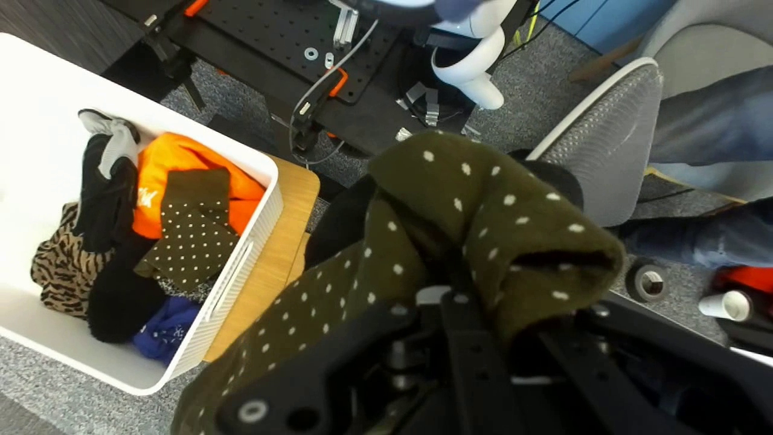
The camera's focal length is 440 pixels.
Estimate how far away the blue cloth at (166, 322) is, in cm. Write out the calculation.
Real size ≈ 8.7 cm
Edge pixels: (147, 357), (181, 297)
Apparent size = √((181 − 147)² + (357 − 297)²) = 69 px
Depth = focal length × real size / apparent size = 440 × 8.7 / 69 = 55.5 cm
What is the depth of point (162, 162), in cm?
61.1
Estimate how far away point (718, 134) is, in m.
0.81
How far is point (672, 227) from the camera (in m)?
1.30
